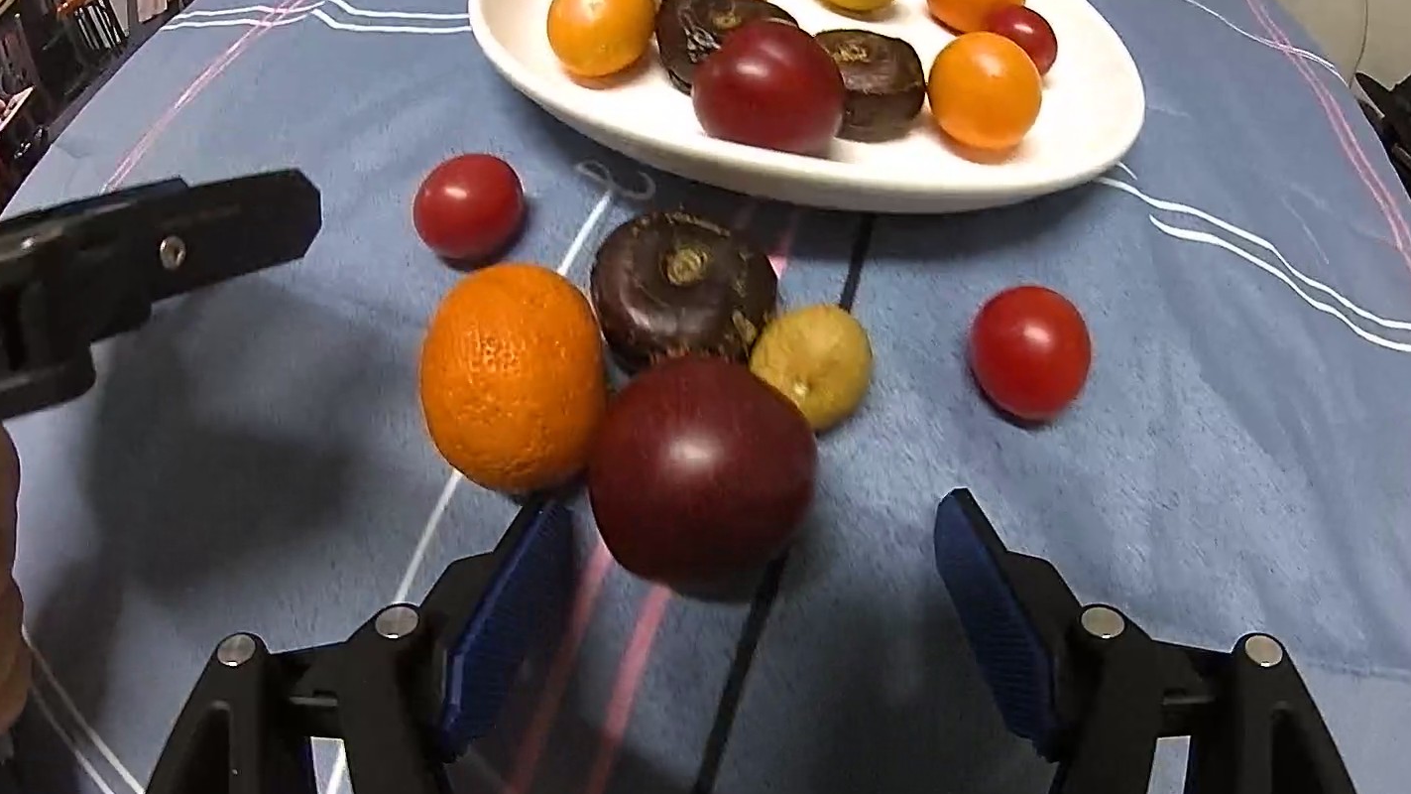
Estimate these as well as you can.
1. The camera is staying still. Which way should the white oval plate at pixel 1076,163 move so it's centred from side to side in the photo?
Left.
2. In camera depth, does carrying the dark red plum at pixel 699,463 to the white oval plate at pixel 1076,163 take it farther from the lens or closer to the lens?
Farther.
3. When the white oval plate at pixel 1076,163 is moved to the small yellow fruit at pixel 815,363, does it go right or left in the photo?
Left.
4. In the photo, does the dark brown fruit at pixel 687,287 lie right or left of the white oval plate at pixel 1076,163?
Left.
